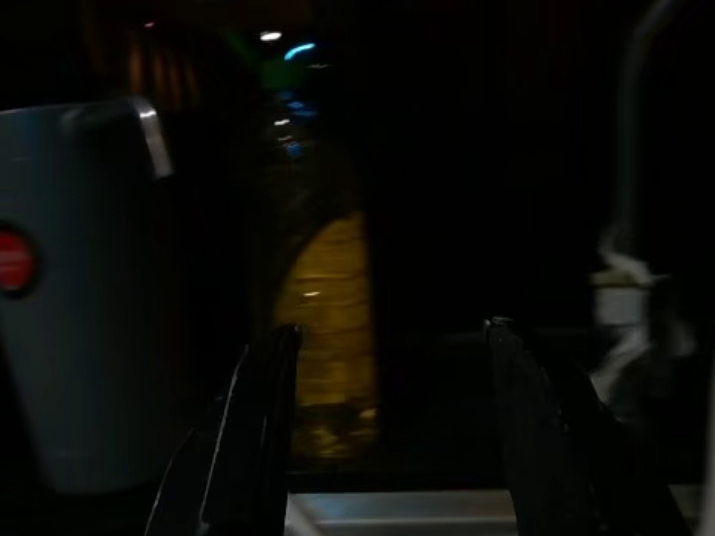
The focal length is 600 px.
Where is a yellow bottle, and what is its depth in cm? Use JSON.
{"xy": [322, 319], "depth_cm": 40.4}
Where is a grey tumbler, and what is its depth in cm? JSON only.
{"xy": [36, 289], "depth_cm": 34.2}
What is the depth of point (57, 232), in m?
0.336
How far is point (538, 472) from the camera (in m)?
0.081
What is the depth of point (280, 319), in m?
0.415
